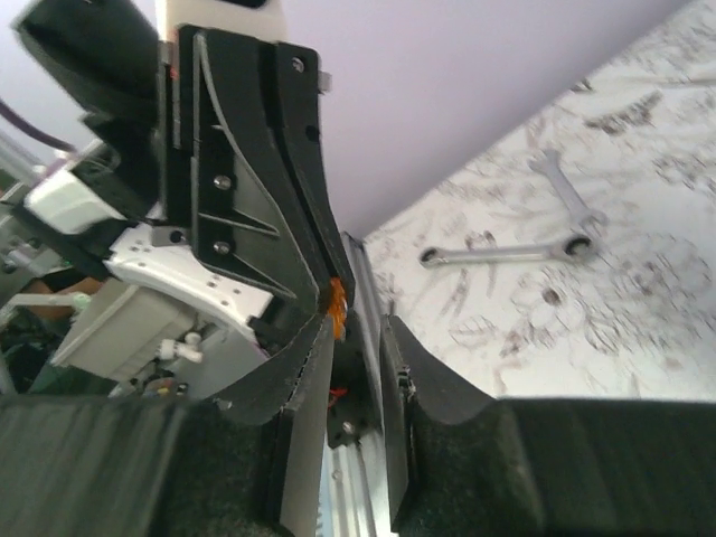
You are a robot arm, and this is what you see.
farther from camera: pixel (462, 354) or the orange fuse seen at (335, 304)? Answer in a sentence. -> It would be pixel (462, 354).
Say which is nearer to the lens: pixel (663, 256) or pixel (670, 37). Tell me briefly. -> Should be pixel (663, 256).
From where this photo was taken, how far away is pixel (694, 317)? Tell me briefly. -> 35.9 cm from the camera.
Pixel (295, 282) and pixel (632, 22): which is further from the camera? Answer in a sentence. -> I think pixel (632, 22).
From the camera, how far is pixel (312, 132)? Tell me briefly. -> Maybe 19.5 cm.
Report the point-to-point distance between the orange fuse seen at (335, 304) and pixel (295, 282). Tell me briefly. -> ~1.9 cm
